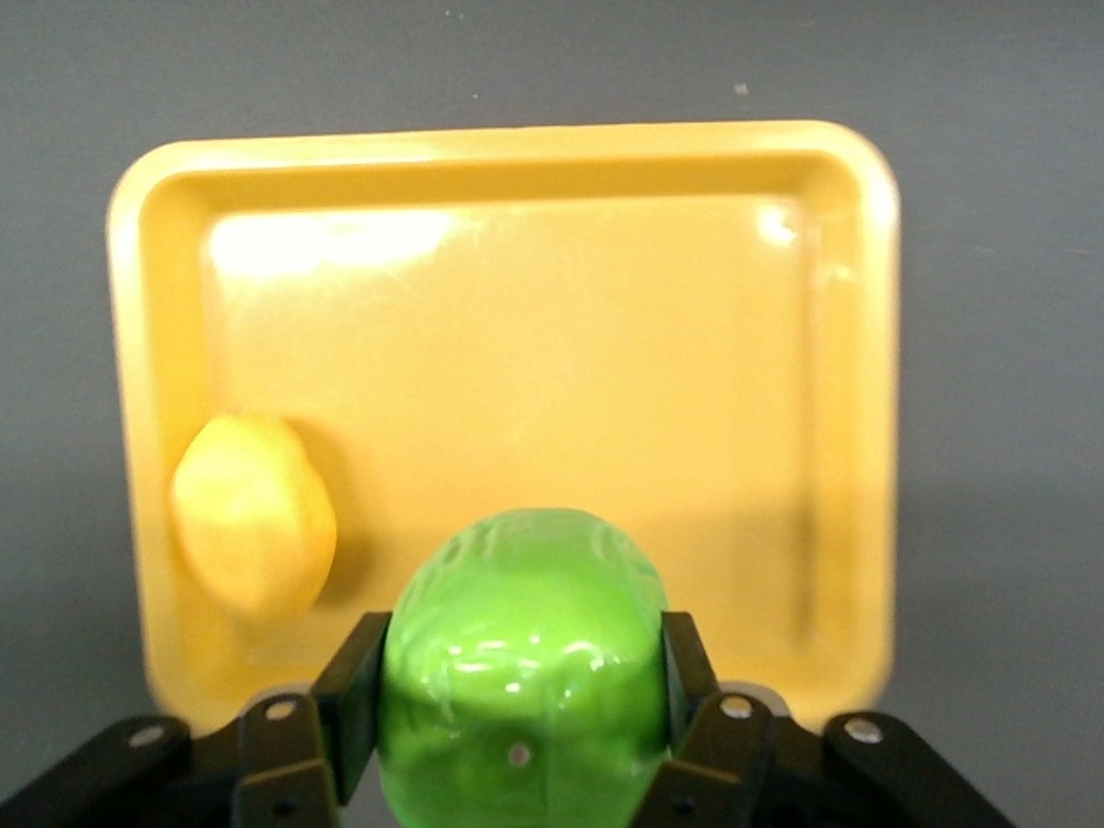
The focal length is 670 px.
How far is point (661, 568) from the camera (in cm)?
32.4
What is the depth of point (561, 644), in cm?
12.8
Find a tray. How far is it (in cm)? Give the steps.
Position in the image: (630, 326)
Edge pixels: (124, 429), (894, 423)
Size in pixels = sqrt((894 - 124)**2 + (429 - 423)**2) = 770 px
Physical size ~ 33.1 cm
Distance from the camera = focal length * physical size / size in pixels = 670 * 33.1 / 770 = 28.8 cm
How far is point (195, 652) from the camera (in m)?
0.29
